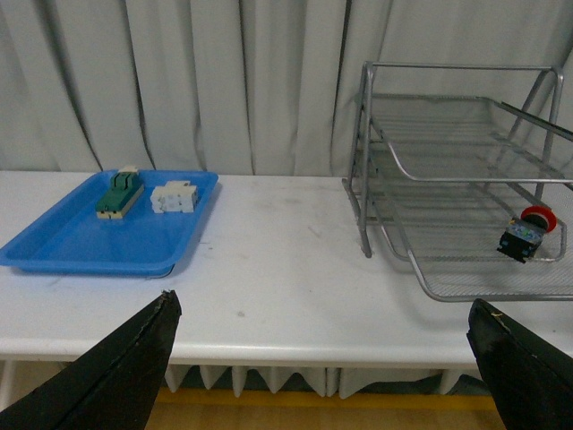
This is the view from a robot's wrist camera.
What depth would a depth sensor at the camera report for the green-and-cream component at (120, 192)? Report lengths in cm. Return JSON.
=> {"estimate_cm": 67.0}
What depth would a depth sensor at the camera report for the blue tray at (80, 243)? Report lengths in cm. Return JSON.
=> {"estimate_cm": 56.8}
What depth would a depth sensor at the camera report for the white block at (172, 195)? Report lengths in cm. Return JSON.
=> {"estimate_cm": 64.7}
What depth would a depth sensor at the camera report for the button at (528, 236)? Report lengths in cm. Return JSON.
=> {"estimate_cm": 39.3}
